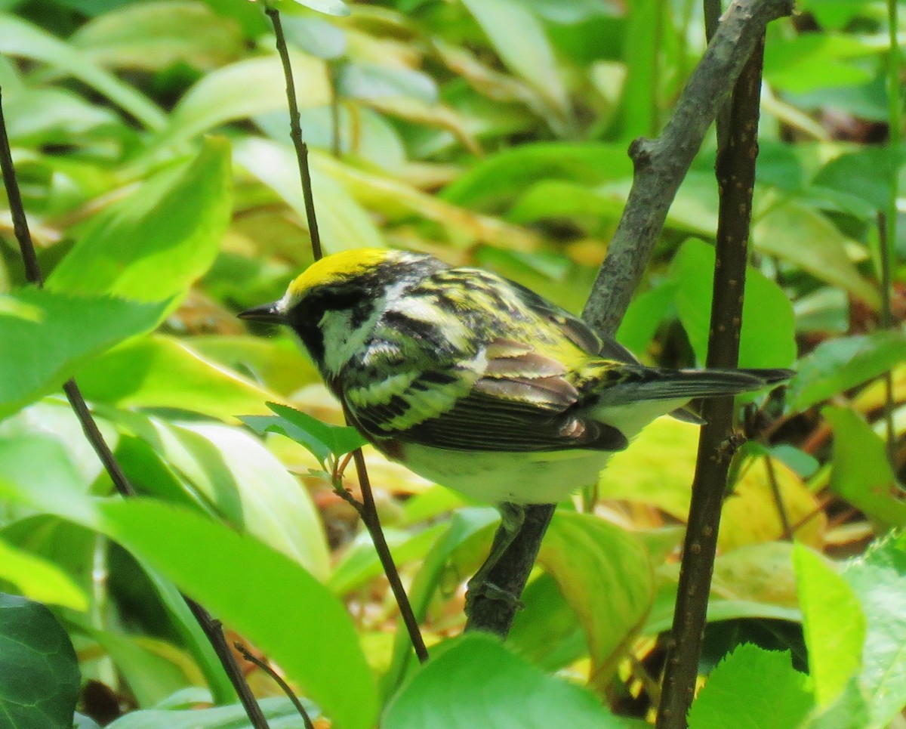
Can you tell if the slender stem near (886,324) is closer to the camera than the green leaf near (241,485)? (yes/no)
no
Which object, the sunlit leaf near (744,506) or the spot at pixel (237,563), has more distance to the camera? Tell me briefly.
The sunlit leaf near (744,506), by depth.
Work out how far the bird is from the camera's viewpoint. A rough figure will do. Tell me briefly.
34 cm from the camera.
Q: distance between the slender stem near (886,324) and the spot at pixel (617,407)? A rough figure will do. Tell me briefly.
Looks like 13 cm.
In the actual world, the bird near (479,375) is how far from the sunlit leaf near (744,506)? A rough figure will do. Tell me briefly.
Looks like 9 cm.
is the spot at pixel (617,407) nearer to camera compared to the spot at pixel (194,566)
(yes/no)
no
